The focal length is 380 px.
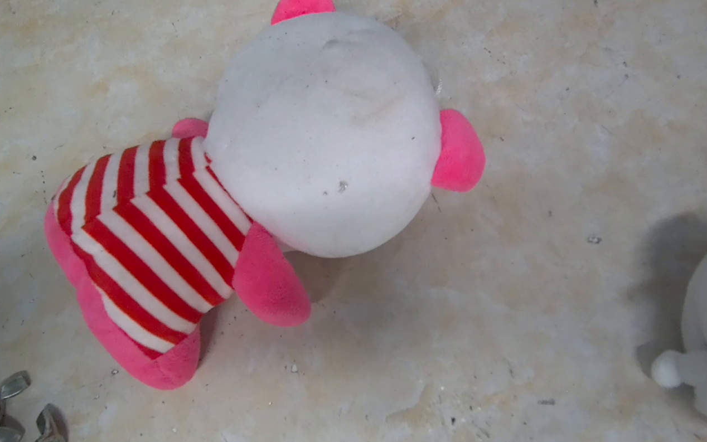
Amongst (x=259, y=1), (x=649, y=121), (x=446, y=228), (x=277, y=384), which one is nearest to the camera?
(x=277, y=384)

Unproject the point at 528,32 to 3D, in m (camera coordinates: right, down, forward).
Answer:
(0.111, -0.113, 0.271)

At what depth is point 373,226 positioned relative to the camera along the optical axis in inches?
6.30

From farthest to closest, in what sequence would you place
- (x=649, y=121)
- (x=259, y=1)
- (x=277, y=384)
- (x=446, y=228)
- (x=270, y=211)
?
1. (x=259, y=1)
2. (x=649, y=121)
3. (x=446, y=228)
4. (x=277, y=384)
5. (x=270, y=211)

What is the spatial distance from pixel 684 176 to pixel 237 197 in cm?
24.5

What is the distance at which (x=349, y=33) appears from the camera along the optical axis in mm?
164

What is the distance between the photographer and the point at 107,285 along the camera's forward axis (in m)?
0.13

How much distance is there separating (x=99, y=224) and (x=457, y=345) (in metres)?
0.17

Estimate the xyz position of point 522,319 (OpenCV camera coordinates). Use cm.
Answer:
(8.6, 4.9, 20.3)

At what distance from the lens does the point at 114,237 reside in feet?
0.44

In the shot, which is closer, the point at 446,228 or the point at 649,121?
the point at 446,228

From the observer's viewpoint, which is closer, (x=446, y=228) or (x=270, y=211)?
(x=270, y=211)

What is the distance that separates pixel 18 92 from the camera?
248 millimetres

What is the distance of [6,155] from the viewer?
0.23 metres

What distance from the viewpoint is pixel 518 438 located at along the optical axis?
18.3cm

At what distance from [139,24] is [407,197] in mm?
244

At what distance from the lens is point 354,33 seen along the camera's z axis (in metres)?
0.16

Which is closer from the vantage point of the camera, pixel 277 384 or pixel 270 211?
pixel 270 211

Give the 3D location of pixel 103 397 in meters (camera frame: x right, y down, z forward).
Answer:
(-0.136, 0.089, 0.182)

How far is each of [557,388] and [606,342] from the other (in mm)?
34

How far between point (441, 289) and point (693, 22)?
0.23 metres

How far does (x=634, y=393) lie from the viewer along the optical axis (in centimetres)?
19.2

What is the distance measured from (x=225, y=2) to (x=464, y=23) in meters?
0.17
